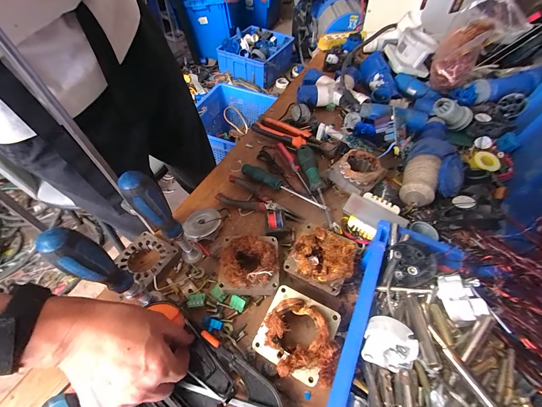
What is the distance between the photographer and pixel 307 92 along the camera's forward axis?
0.590 meters

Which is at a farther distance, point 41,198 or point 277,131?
point 41,198

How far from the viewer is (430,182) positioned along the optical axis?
392 mm

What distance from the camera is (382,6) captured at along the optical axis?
45.82 inches

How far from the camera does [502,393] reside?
0.728 feet

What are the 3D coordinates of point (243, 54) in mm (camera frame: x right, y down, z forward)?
(-200, -1079, 1809)

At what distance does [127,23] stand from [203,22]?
1845 mm

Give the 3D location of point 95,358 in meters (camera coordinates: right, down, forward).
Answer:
(-0.150, 0.132, 0.213)

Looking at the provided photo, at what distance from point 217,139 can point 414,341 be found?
0.987 m

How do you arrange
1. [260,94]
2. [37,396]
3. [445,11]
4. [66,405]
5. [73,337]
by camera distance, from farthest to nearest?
1. [260,94]
2. [445,11]
3. [37,396]
4. [66,405]
5. [73,337]

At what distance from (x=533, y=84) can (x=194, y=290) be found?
0.778 meters

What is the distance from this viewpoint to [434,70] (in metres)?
0.591

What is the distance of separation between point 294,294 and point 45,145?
0.428 m

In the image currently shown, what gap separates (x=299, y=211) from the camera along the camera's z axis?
453 millimetres

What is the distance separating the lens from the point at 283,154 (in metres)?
0.509

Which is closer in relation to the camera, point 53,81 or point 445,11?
point 53,81

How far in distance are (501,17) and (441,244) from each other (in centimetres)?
55.3

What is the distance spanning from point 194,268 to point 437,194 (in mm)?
394

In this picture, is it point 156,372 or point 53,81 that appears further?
point 53,81

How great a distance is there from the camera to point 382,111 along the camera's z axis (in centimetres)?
53.4

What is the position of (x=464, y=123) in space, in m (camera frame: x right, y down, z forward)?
(0.400, -0.165, 0.514)

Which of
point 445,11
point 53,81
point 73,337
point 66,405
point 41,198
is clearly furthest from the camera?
point 445,11

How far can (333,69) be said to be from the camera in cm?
73.4
